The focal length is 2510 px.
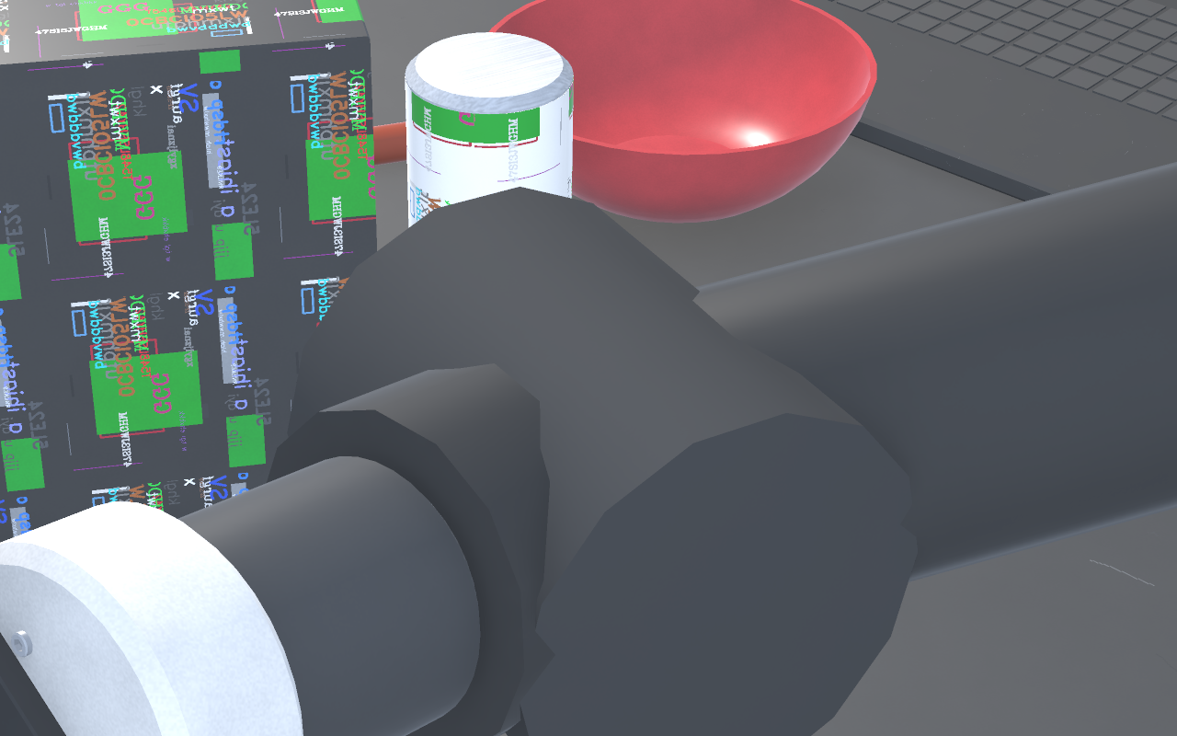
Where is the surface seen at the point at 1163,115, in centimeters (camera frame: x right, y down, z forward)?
(27.4, -12.0, 119.7)

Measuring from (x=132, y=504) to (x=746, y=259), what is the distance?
0.64 metres

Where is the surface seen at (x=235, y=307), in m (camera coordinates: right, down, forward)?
(-0.119, -0.020, 0.849)

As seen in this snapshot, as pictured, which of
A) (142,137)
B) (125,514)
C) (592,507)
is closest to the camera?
(125,514)

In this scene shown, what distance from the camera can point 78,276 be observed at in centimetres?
83.0

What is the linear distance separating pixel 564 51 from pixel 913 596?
0.39 meters

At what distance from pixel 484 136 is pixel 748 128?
9.95 inches

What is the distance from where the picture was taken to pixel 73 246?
0.82m

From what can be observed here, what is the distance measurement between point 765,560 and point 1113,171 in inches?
25.36

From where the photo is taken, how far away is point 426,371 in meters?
0.57

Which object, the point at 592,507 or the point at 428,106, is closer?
the point at 592,507

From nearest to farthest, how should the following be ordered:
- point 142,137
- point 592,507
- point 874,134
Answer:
point 592,507 < point 142,137 < point 874,134

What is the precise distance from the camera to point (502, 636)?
1.728 feet

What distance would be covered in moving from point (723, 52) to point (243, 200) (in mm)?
426

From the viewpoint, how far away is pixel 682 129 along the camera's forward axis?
1.19 m

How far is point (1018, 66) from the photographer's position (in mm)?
1241

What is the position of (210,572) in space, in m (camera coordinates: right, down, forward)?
(-0.072, 0.039, 0.475)

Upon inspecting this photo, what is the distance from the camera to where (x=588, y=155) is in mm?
1067

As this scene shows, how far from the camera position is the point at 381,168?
1166 mm

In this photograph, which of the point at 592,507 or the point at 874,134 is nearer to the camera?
the point at 592,507

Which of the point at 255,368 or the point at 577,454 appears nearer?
the point at 577,454

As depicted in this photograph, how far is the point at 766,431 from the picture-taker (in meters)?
0.53

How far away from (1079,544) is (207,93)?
1.191 ft
